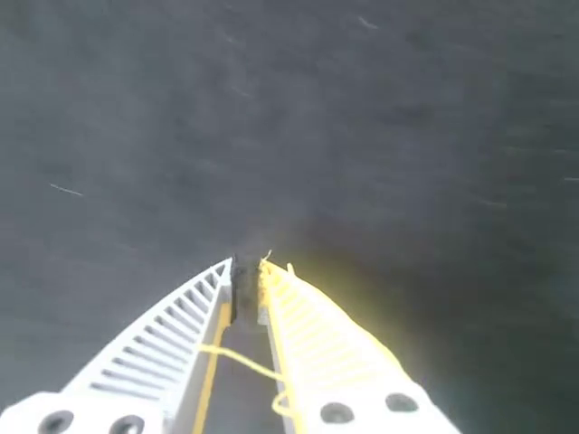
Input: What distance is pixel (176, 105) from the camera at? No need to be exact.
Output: It's about 6 in away.
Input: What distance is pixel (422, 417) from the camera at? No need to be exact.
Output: It's about 3 in away.
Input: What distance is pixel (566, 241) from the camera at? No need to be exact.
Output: It's about 5 in away.
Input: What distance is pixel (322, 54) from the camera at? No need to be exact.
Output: It's about 6 in away.
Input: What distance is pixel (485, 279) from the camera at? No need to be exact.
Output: It's about 5 in away.
